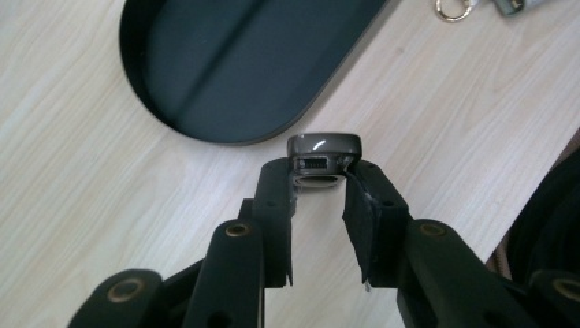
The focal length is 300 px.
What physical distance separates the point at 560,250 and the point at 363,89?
0.233 m

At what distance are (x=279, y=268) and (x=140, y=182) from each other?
19.8cm

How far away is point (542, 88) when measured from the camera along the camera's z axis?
0.235 m

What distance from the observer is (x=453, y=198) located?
233 mm

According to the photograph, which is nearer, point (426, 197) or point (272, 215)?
point (272, 215)

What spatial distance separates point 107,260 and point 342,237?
0.616 ft

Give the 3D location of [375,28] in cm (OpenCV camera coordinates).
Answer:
(6.9, -11.0, 23.9)

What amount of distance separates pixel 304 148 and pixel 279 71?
0.158 m

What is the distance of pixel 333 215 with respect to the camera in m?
0.234

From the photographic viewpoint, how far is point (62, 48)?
0.792 ft

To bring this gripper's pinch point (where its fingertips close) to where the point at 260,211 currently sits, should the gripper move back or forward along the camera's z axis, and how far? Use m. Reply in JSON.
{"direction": "back", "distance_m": 0.036}

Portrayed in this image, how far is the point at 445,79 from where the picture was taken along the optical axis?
0.237 metres

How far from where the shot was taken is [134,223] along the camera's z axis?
0.236 meters

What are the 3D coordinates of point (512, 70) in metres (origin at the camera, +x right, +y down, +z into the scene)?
(0.178, -0.076, 0.236)

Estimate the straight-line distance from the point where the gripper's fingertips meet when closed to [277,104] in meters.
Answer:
0.138

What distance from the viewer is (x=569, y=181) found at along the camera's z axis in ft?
0.901

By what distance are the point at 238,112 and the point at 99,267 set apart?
166 millimetres

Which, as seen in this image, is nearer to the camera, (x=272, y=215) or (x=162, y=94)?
(x=272, y=215)

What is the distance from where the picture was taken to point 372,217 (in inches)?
3.05

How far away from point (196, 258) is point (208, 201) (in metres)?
0.046

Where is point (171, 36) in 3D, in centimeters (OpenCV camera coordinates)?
(-9.6, -10.4, 23.9)

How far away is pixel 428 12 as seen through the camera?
0.239 metres

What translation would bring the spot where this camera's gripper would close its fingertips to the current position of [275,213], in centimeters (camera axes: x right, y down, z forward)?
(-1.3, 0.6, -3.6)

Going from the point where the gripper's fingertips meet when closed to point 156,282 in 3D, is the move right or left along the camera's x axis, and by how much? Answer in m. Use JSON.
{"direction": "left", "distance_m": 0.036}

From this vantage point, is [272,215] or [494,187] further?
[494,187]
